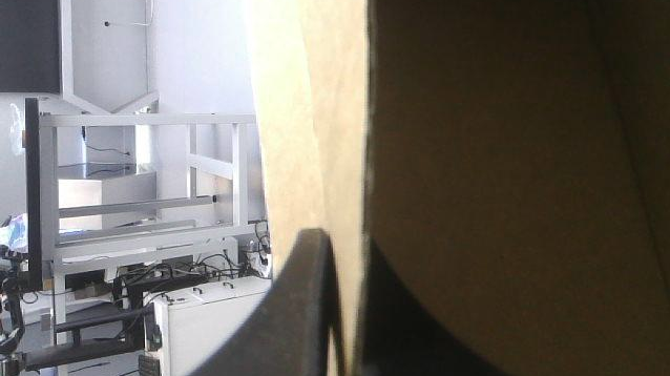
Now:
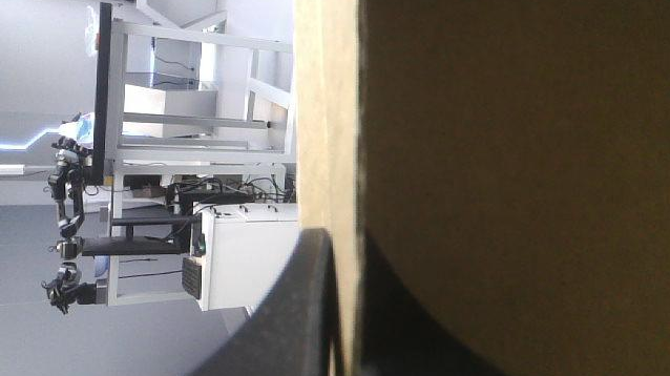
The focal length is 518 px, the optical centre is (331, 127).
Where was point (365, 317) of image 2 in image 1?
on the gripper
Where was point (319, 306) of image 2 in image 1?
on the gripper
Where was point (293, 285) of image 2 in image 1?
on the gripper
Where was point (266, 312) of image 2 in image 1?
on the gripper
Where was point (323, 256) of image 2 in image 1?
on the gripper
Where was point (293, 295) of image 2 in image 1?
on the gripper
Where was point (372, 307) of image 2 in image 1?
on the gripper
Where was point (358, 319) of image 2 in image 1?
on the gripper
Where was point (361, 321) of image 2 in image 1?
on the gripper
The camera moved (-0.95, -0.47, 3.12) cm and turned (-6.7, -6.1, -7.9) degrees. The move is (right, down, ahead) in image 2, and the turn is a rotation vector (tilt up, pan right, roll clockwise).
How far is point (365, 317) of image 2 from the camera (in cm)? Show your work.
Match in image 1: it moves with the camera, so can't triangulate
Depth by eye ~ 8.0 cm
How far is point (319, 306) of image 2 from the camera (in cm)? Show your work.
Match in image 1: it moves with the camera, so can't triangulate
Depth by eye ~ 8.4 cm
